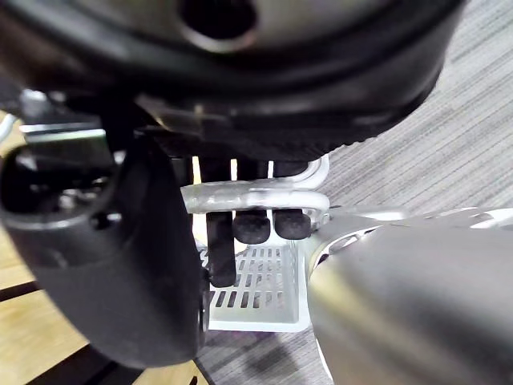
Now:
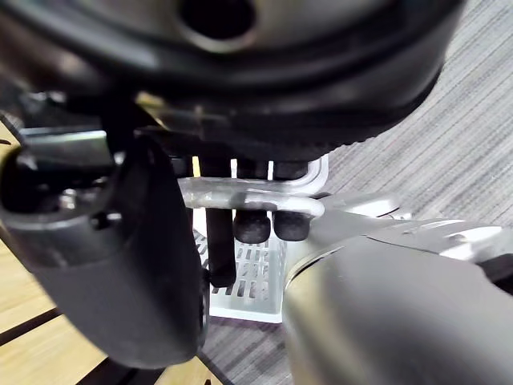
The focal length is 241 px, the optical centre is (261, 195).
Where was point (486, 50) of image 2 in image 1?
[501, 92]
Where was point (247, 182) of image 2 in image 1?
moved
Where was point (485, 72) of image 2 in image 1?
[498, 111]
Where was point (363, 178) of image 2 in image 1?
[371, 194]
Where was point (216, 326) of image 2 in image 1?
hidden
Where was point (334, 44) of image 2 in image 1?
on the gripper
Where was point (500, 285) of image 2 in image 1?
out of view
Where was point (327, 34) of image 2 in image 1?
on the gripper
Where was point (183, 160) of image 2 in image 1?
on the gripper
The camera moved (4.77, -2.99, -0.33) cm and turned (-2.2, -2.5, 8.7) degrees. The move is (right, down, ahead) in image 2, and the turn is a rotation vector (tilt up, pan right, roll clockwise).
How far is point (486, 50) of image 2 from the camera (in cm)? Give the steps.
In image 1: (501, 92)
Lens distortion: too large to triangulate
Depth by eye ≈ 56.4 cm
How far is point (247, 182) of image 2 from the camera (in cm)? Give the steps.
In image 1: it moved, so can't triangulate
Depth by eye ≈ 9.4 cm
